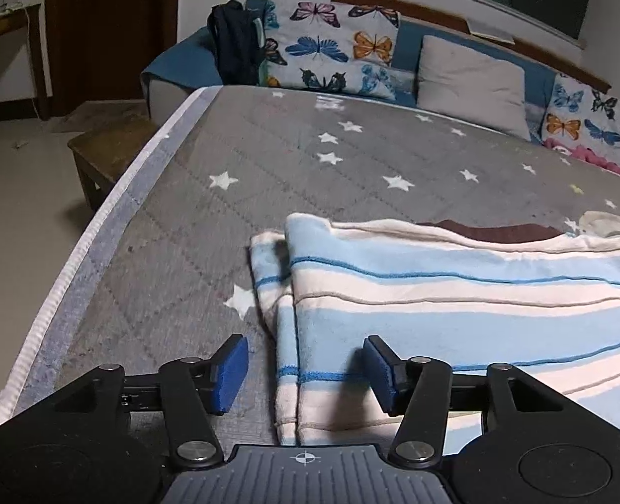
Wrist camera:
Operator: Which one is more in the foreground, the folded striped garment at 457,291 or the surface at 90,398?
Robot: surface at 90,398
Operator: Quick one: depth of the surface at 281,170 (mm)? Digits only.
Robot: 328
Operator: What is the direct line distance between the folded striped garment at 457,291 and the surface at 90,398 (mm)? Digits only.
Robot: 201
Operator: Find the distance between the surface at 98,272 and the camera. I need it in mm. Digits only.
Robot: 212
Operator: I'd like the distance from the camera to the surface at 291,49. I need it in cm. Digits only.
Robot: 142.6
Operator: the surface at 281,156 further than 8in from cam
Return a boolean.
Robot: True
